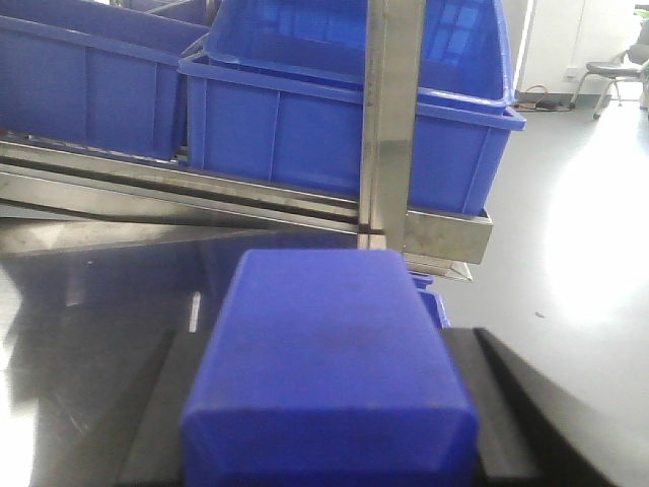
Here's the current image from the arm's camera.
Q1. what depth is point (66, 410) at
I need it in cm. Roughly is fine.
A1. Depth: 38 cm.

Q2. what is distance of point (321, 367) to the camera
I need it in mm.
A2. Looks like 77 mm.

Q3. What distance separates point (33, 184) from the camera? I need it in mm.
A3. Point (33, 184) sits about 682 mm away.

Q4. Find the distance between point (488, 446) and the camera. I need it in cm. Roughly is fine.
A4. 8 cm.

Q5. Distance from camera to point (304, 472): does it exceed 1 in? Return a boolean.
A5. true

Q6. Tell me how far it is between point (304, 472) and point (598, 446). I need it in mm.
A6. That's roughly 40 mm.

